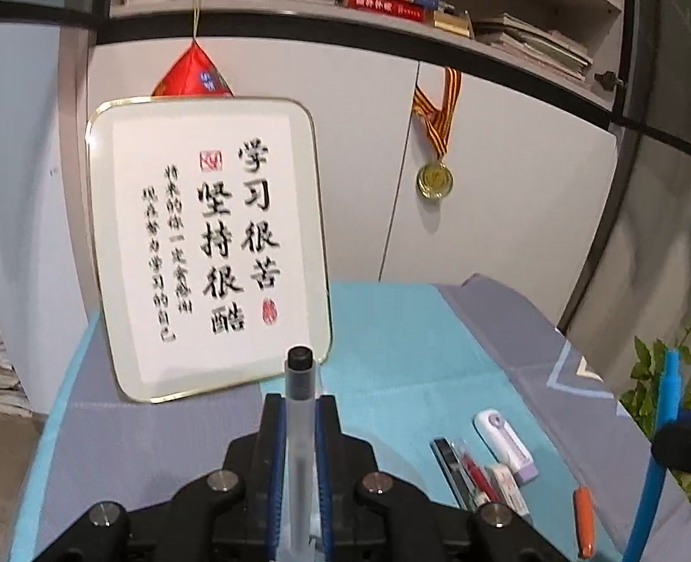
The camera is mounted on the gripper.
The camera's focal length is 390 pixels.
1. Compare the depth of pixel (206, 70) and pixel (499, 381); which is closer to the camera?
a) pixel (206, 70)
b) pixel (499, 381)
b
2. How distant is pixel (135, 349) from pixel (206, 70)?
a) 37.8 centimeters
b) 66.2 centimeters
a
3. Determine whether pixel (262, 306) or pixel (135, 349) is closer to the camera.
a) pixel (262, 306)
b) pixel (135, 349)
b
4. What is the Euclidean distance between pixel (97, 137) and pixel (259, 384)?
a) 101.1 centimeters
b) 24.2 centimeters
c) 49.4 centimeters
d) 11.8 centimeters
b
